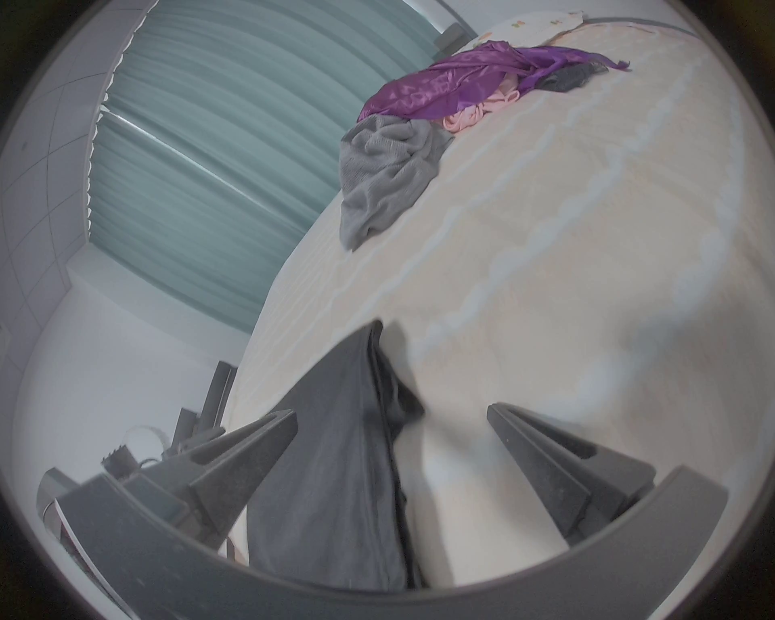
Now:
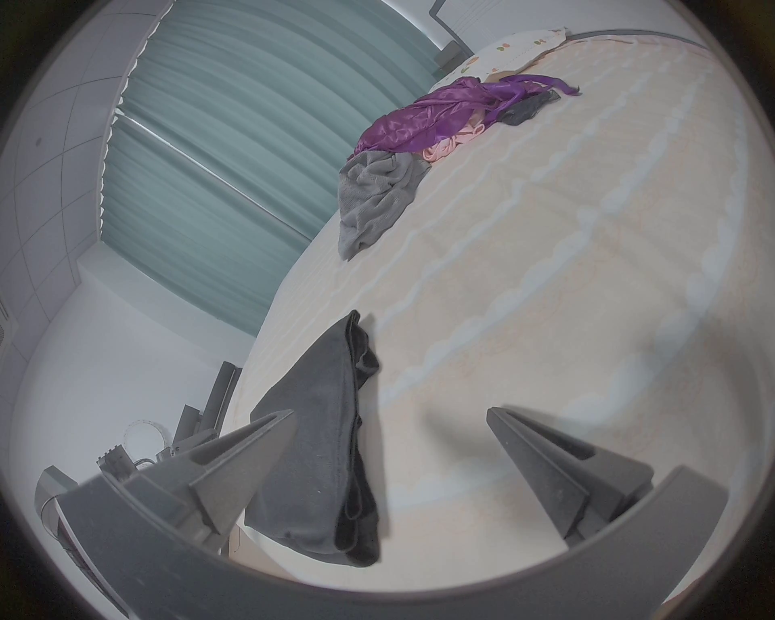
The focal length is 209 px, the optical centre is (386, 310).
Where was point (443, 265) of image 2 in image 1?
[526, 257]
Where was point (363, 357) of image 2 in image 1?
[400, 407]
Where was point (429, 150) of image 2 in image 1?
[450, 119]
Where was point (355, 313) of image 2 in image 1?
[378, 324]
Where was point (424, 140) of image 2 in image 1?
[444, 107]
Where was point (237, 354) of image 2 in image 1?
[233, 354]
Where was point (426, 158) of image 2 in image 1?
[447, 127]
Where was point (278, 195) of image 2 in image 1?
[271, 185]
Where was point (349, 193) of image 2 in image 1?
[355, 165]
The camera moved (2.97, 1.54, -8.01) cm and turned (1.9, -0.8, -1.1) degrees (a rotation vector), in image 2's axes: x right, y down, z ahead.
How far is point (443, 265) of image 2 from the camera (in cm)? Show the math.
Same point in image 1: (526, 257)
Lens distortion: too large to triangulate
Depth: about 18.3 cm
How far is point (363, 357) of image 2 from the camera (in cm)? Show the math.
Same point in image 1: (400, 407)
Lens distortion: small
Without the rotation = (400, 407) rotated by (-1.9, 0.8, 1.1) degrees = (401, 416)
Shift in y = 416 - 357 = 59 px
Pixels from centre = 416 - 310 = 106 px
Depth = (focal length * move down - pixels from centre * move ahead) / shift = (209 * 1.54 - 106 * (-8.01)) / 59 = (321.86 - (-849.06)) / 59 = 1170.92 / 59 = 19.8 cm
